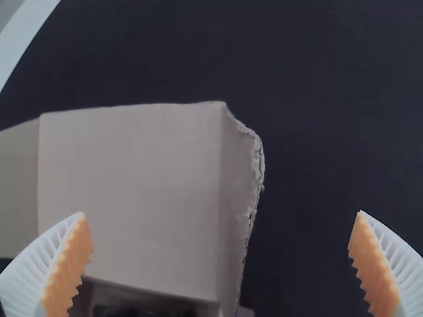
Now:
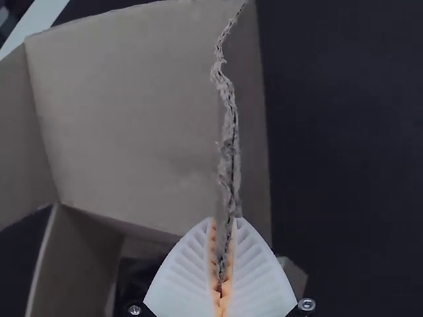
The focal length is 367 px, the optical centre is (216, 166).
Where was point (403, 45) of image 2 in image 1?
[334, 94]
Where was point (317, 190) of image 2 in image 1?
[256, 238]
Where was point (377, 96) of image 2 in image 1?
[308, 148]
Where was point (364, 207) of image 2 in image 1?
[299, 250]
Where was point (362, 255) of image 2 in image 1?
[300, 291]
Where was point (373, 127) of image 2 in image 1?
[304, 178]
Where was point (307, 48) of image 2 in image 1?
[242, 106]
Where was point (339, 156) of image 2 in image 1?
[274, 207]
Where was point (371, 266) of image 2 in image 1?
[309, 299]
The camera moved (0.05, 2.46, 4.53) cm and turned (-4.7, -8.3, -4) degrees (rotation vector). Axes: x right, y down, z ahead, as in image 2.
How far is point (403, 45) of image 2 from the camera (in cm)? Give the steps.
Same point in image 1: (334, 94)
Lens distortion: too large to triangulate
Depth by eye ≈ 30.0 cm
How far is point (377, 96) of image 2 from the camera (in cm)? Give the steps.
Same point in image 1: (308, 148)
Lens distortion: too large to triangulate
Depth by eye ≈ 29.0 cm
